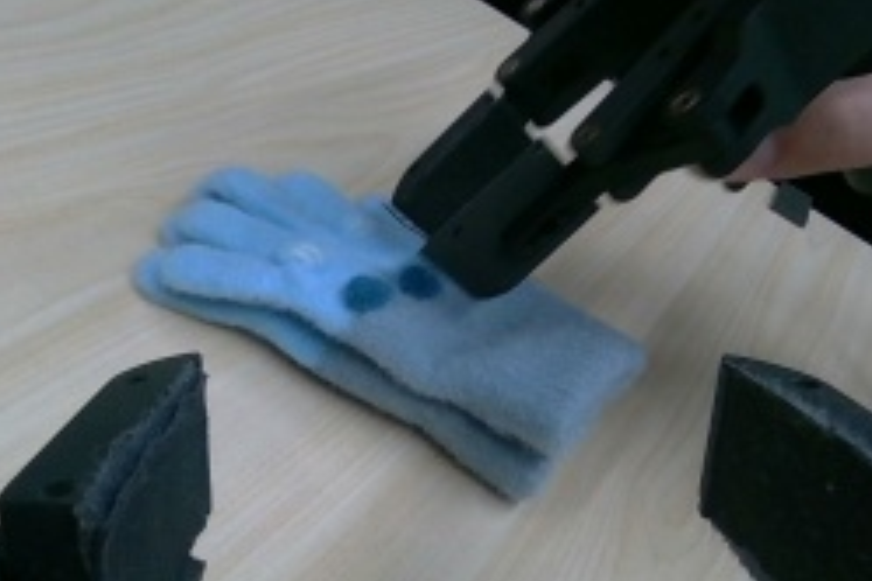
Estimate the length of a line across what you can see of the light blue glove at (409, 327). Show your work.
Physical span ≈ 12.9 cm
Endpoints: (188, 206), (586, 425)
Span in the image = √((586 − 188)² + (425 − 206)²) = 454 px
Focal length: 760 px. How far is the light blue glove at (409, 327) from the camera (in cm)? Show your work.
Distance from the camera = focal length × physical span / span in the image = 760 × 12.9 / 454 = 21.6 cm
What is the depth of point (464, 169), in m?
0.21
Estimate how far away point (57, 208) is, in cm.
21.8
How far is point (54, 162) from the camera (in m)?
0.23
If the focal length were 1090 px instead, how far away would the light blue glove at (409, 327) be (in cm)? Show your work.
Distance from the camera = focal length × physical span / span in the image = 1090 × 12.9 / 454 = 31.0 cm
